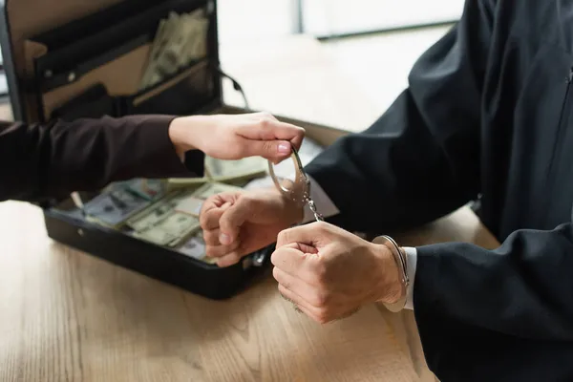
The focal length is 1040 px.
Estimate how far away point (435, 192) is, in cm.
126.0
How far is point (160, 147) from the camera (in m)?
1.173
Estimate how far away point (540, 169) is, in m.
1.197
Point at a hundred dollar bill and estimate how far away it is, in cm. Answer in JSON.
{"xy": [226, 171], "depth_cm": 137.3}
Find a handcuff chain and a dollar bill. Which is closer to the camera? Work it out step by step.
Handcuff chain: at (311, 201), depth ≈ 115.9 cm
Dollar bill: at (176, 46), depth ≈ 142.1 cm
Compare the depths: 115.9 < 142.1
Answer: handcuff chain
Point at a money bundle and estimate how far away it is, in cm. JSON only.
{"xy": [175, 218], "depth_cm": 124.3}
